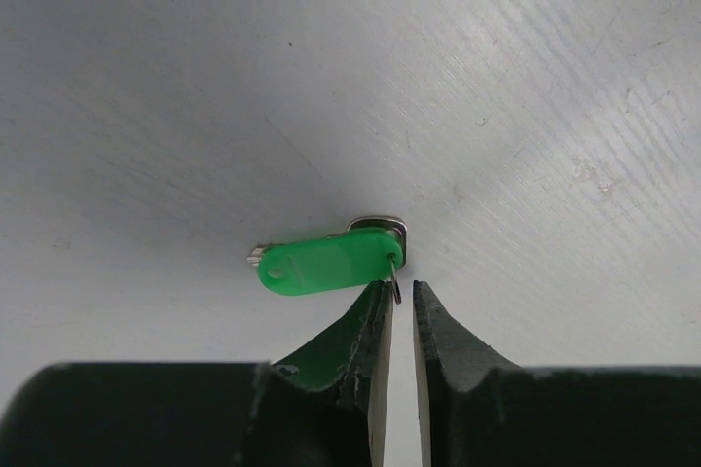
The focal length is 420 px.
What's the distance between the gripper's fingertips and the green key? (in inches) Number only.
0.9
